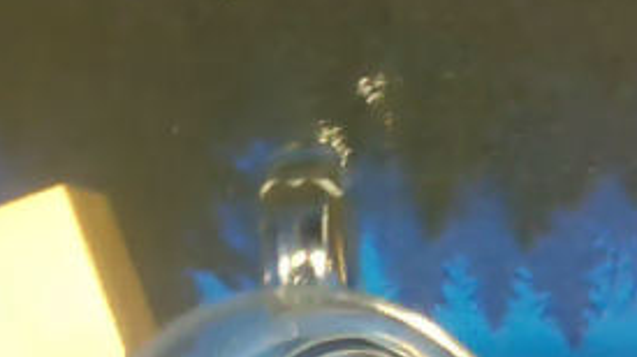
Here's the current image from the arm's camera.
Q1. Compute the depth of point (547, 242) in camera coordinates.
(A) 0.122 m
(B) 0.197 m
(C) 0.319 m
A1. C

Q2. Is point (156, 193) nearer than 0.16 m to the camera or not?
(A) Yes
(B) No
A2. B

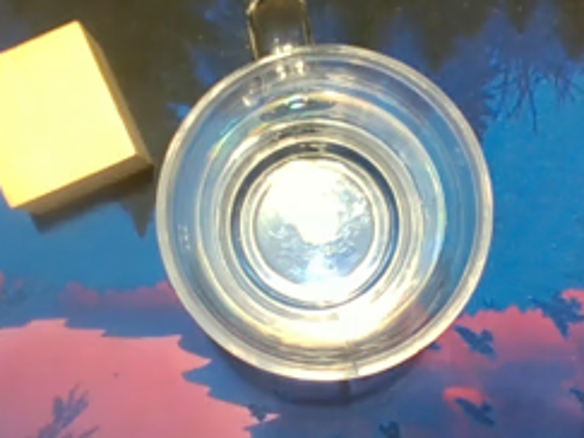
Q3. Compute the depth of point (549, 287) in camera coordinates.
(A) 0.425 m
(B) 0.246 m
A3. A

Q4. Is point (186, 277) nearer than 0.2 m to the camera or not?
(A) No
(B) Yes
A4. A

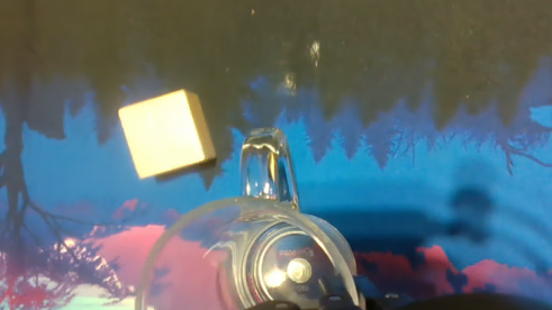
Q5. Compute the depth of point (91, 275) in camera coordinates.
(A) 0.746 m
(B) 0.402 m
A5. B

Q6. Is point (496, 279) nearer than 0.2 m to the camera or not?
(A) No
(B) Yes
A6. A

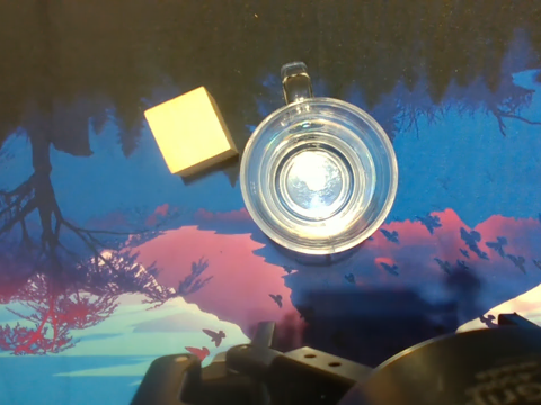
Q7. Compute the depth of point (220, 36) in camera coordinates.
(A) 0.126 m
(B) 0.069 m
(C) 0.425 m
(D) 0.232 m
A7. C

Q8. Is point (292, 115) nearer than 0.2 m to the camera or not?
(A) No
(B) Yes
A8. A

